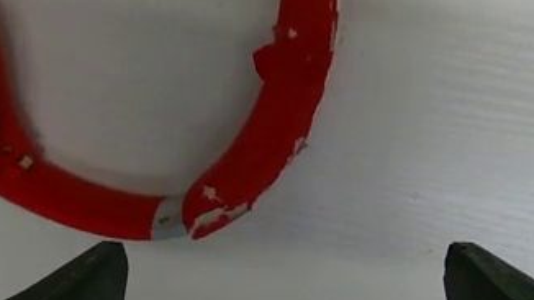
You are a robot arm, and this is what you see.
how much further does the gripper need to advance to be level with the chipped headband located at (302, 5)
A. 12.0 cm
B. 8.3 cm
C. 5.7 cm
B
Lateral shift needed to align the end effector with the chipped headband located at (302, 5)?
0.5 cm right.
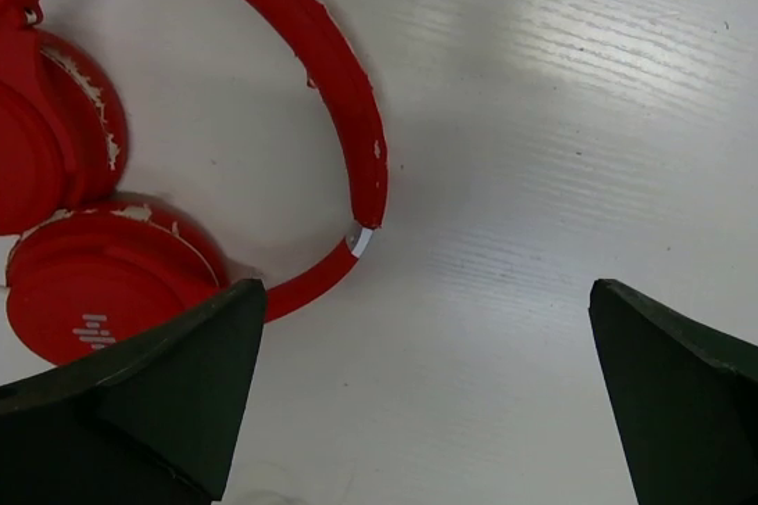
how much further does the gripper need to advance to be level with the red headband located at (346, 110)
A. 8.8 cm
B. 2.2 cm
C. 4.4 cm
A
Lateral shift needed to align the end effector with the red headband located at (346, 110)?
A. 3.1 cm left
B. 3.1 cm right
A
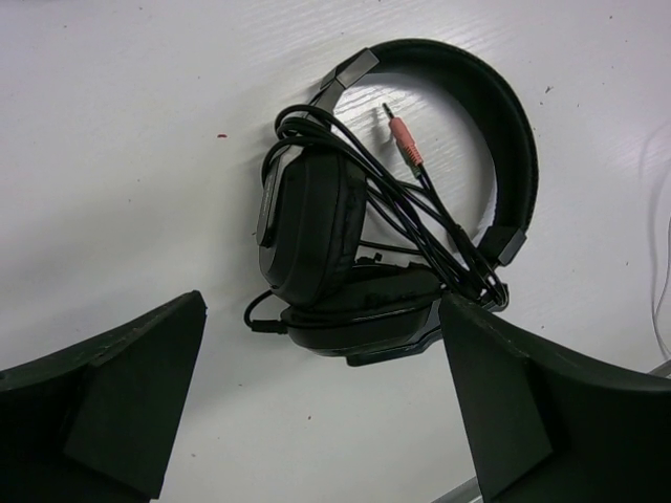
how much further does the gripper need to advance to be level with the black headphones located at (388, 199)
A. 16.1 cm
B. 4.0 cm
C. 8.0 cm
C
Lateral shift needed to align the end effector with the black headphones located at (388, 199)?
A. 3.4 cm right
B. 3.4 cm left
A
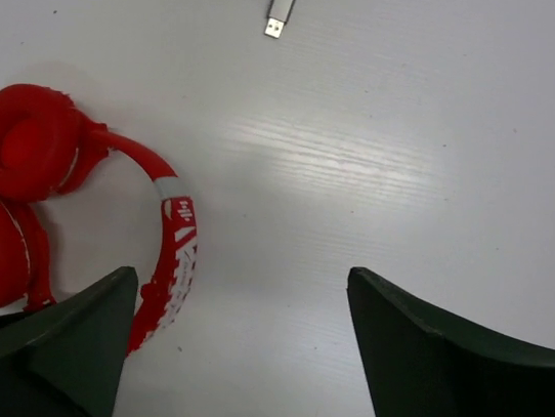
how much further does the gripper need to advance to be level with the red headband located at (175, 241)
A. 7.5 cm
B. 4.4 cm
A
Lateral shift needed to align the end effector with the small USB plug located at (283, 3)?
A. 3.1 cm right
B. 3.1 cm left
A
